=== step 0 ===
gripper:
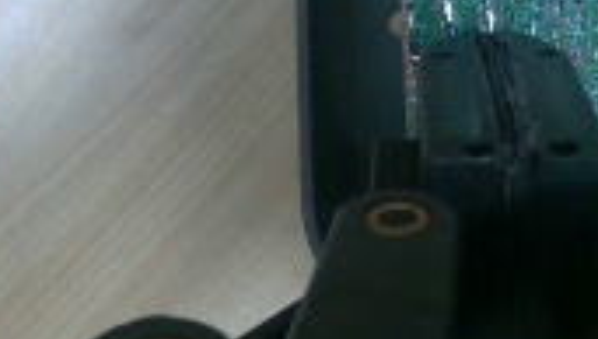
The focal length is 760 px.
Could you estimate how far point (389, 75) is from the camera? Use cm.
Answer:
21.7
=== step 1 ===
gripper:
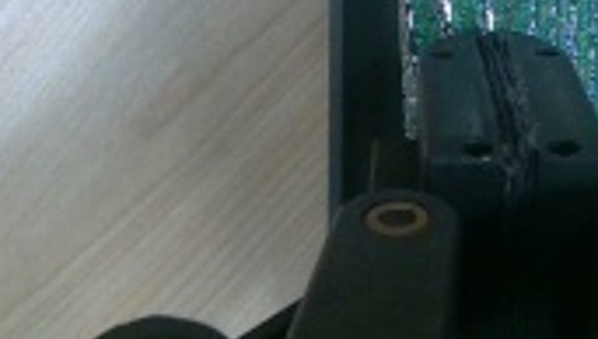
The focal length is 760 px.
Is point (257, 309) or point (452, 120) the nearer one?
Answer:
point (452, 120)
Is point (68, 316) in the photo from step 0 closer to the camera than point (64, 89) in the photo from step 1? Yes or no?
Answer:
no
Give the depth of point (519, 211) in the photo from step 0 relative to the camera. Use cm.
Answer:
8.0
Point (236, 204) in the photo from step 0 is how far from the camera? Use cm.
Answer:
22.9
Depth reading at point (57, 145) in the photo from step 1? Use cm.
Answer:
20.8
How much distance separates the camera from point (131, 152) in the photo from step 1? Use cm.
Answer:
20.7
